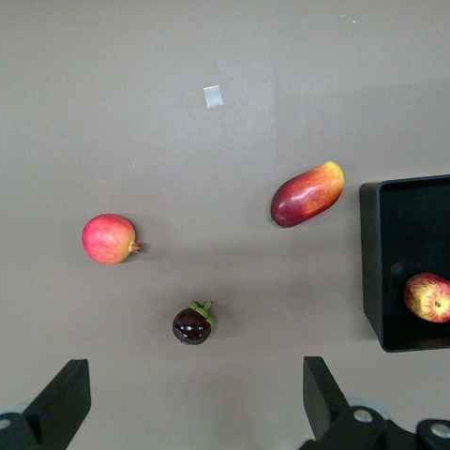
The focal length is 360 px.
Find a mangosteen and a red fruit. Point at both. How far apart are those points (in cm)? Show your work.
Mangosteen: pixel (192, 324), depth ~ 56.2 cm
Red fruit: pixel (108, 238), depth ~ 52.6 cm
Difference in the image plane ~ 18.0 cm
Depth difference = 56.2 - 52.6 = 3.6 cm
Distance = sqrt(difference in the image plane**2 + depth difference**2) = sqrt(18.0**2 + 3.6**2) = 18.4 cm
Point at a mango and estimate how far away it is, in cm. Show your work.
Pixel: (306, 192)
Opposite edges: (271, 214), (343, 175)
Size in pixels = sqrt((343 - 271)**2 + (214 - 175)**2) = 82 px
True size ~ 11.7 cm
Distance = focal length * true size / size in pixels = 360 * 11.7 / 82 = 51.4 cm
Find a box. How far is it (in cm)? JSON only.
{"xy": [370, 262], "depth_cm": 52.6}
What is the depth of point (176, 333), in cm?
56.5
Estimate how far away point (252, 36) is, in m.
0.528
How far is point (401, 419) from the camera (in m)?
0.630
